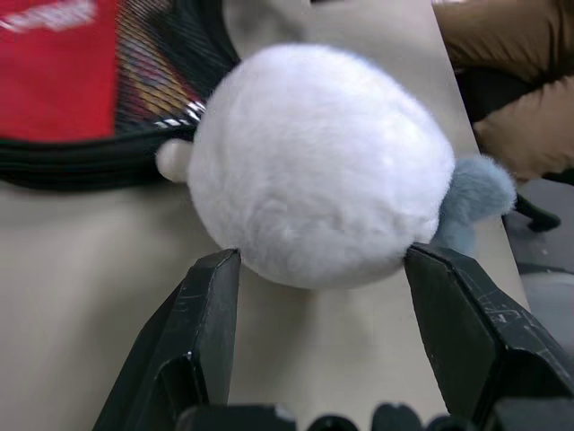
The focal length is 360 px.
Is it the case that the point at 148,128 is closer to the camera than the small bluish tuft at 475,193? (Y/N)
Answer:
N
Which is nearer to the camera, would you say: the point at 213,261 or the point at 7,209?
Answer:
The point at 213,261
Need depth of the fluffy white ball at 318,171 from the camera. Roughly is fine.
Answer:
About 9 centimeters
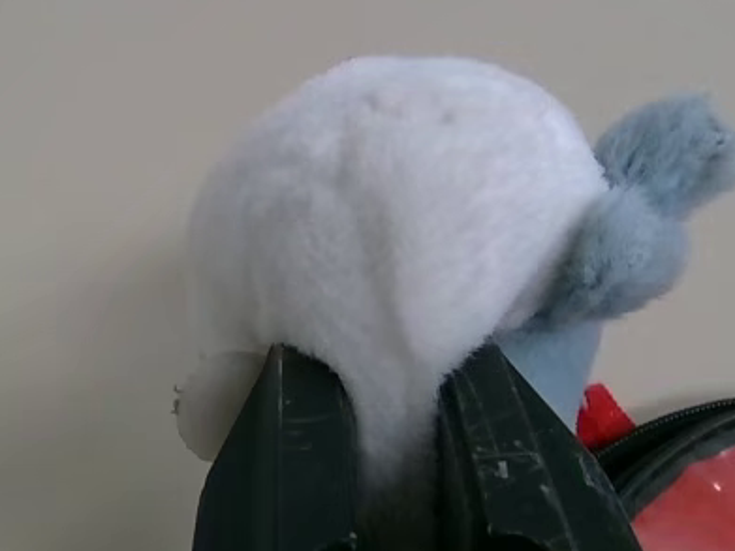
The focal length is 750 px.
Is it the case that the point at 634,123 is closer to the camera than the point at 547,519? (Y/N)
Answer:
N
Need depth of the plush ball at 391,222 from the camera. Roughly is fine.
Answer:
About 8 centimeters
